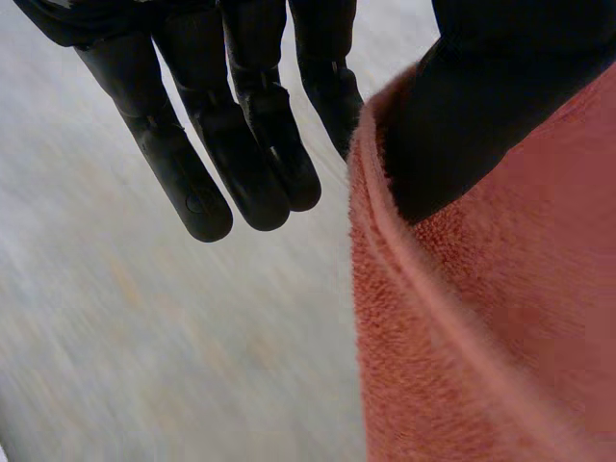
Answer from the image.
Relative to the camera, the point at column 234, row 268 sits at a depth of 21 in.
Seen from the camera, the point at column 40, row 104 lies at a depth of 25 in.
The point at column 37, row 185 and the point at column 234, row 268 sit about 13 in from each other.
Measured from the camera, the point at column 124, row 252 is 21 in away.
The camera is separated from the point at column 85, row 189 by 23 in.
